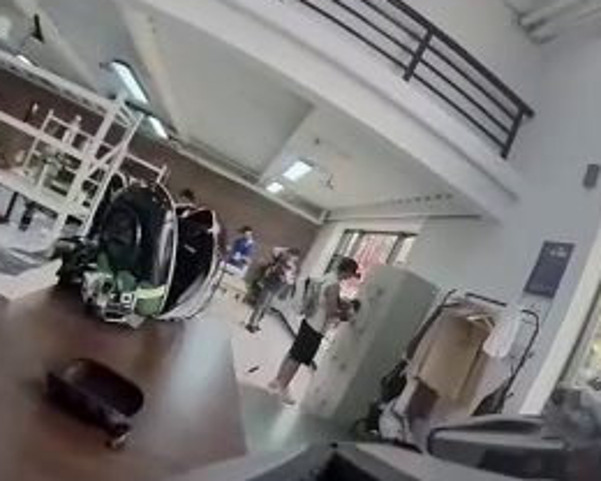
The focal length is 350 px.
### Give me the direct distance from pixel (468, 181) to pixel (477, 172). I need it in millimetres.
Somewhere around 137 millimetres.

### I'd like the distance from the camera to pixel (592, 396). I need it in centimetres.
I'd say 19.7 centimetres.

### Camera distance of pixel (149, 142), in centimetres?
Somewhere near 576.2 centimetres.

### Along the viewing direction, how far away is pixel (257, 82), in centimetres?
Around 360.7 centimetres.

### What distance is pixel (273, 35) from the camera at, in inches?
100.3 inches or so.

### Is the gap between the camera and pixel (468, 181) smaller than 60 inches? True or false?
False.

